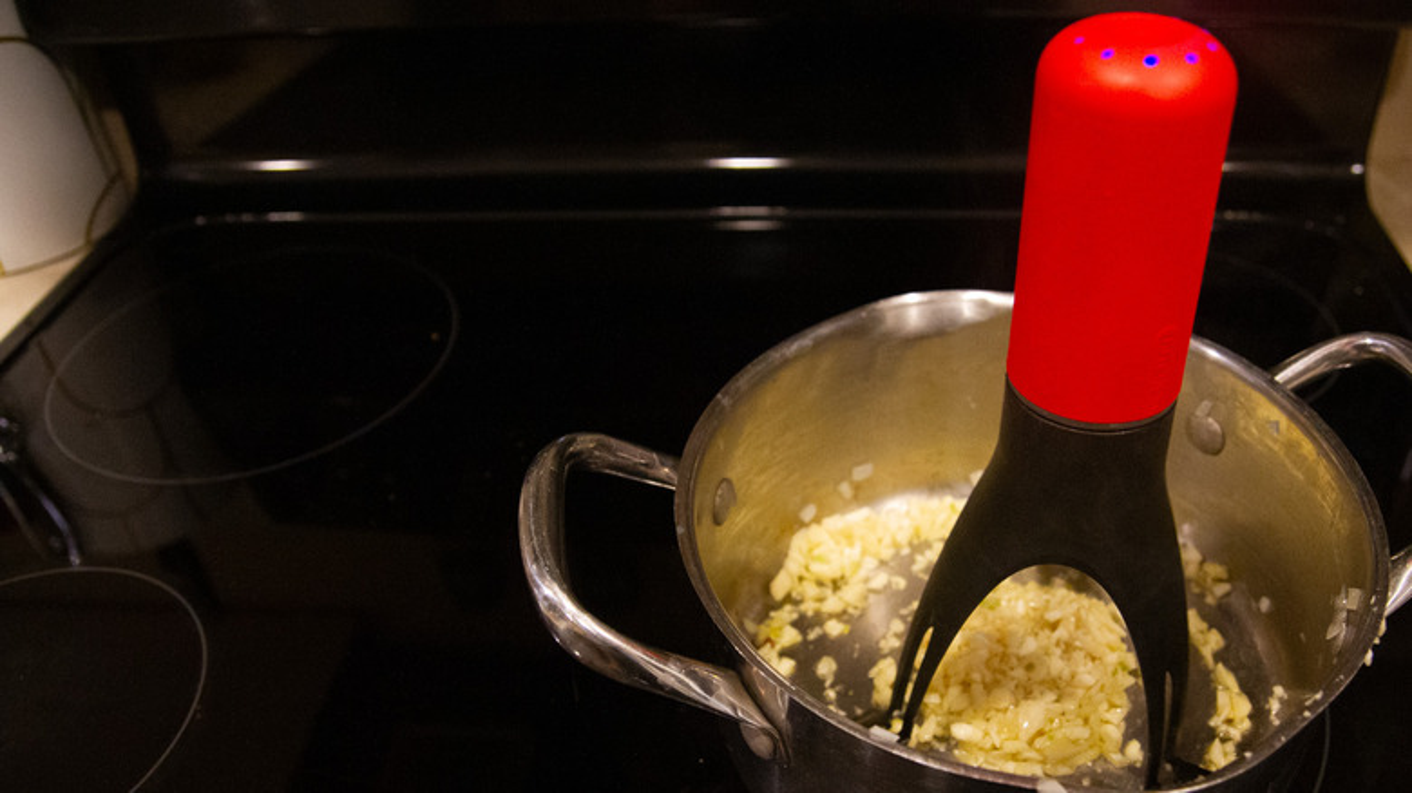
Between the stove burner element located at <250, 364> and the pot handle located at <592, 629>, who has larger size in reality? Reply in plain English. The stove burner element, in real size.
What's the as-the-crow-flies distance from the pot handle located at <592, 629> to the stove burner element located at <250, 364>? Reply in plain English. approx 9.8 in
